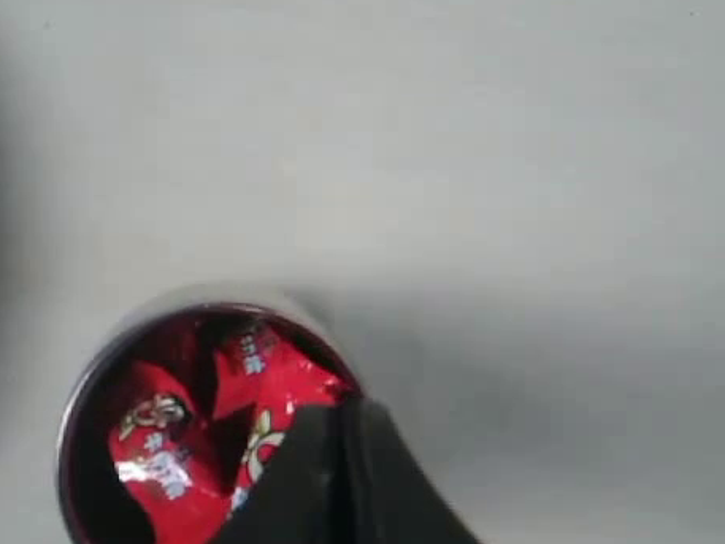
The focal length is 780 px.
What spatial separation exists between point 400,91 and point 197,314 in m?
0.12

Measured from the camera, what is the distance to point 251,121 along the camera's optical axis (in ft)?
0.79

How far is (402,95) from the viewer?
0.25 metres

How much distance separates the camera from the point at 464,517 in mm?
254

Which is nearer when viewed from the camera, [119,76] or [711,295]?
[119,76]

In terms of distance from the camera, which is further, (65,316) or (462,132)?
(462,132)

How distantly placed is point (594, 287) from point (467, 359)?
1.95 inches

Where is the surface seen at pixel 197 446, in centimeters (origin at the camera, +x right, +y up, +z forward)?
(-3.5, -3.7, 16.6)

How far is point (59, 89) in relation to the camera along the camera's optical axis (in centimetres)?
23.2

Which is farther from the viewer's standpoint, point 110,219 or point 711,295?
point 711,295

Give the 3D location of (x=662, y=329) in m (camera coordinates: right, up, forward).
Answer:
(0.100, -0.019, 0.267)

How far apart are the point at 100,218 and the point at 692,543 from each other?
0.719ft

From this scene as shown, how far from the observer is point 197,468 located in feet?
0.54

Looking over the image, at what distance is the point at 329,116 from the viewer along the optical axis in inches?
9.70

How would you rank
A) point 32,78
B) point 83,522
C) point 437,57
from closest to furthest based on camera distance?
point 83,522 < point 32,78 < point 437,57

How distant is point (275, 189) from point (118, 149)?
0.159 feet

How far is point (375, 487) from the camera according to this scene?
0.09 metres

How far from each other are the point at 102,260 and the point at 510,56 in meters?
0.15

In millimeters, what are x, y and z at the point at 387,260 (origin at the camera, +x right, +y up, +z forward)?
(8, 4, 250)

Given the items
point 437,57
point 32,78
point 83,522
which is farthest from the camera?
point 437,57

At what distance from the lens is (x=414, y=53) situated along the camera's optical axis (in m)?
0.25

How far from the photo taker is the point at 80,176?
0.763 ft

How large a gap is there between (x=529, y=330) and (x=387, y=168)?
70 mm
